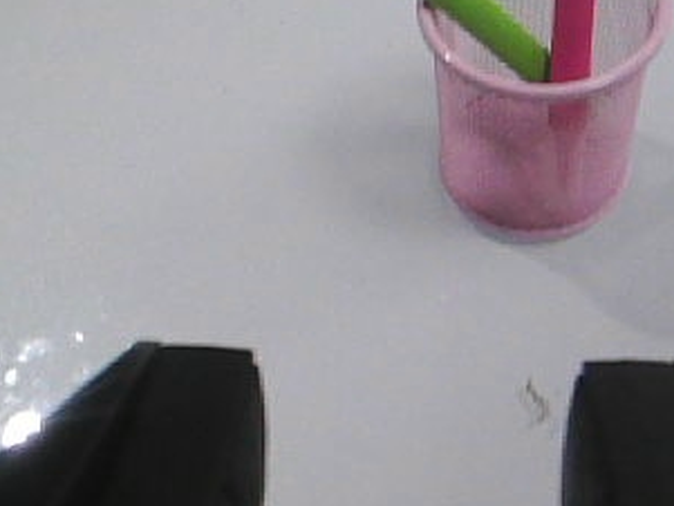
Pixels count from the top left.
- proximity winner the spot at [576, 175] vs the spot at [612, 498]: The spot at [612, 498]
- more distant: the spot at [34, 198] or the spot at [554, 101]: The spot at [34, 198]
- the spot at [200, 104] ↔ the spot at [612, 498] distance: 0.423 m
